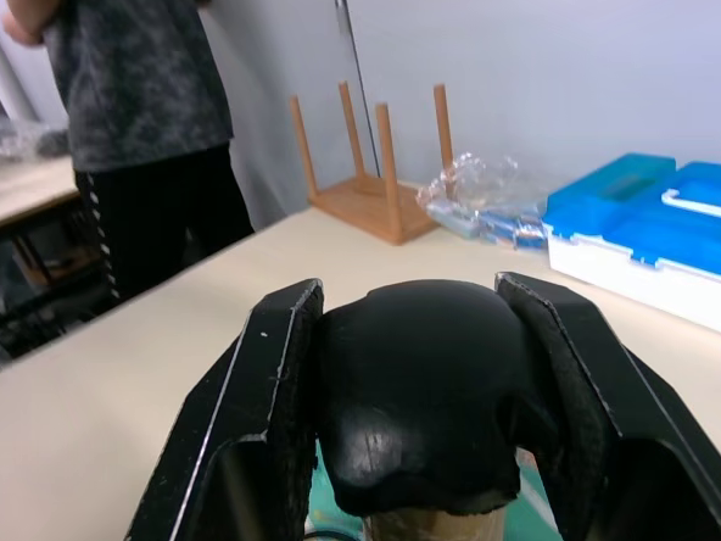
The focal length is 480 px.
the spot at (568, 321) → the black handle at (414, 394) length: 26 millimeters
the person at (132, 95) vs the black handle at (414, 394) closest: the black handle
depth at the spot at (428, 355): 72 millimeters
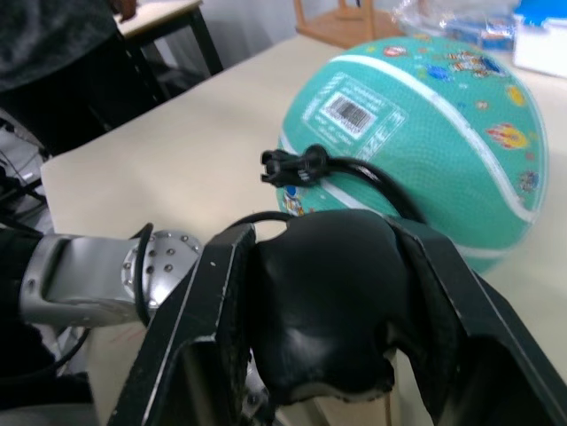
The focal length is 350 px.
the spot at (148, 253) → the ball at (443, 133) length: 197 millimeters
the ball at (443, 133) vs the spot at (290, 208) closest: the ball at (443, 133)
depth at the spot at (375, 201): 174 millimeters
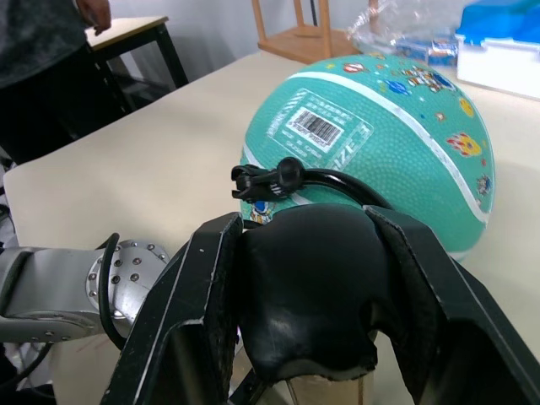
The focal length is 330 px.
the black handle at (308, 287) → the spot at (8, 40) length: 1037 millimeters
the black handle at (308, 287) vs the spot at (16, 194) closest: the black handle at (308, 287)
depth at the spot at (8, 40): 781 millimeters
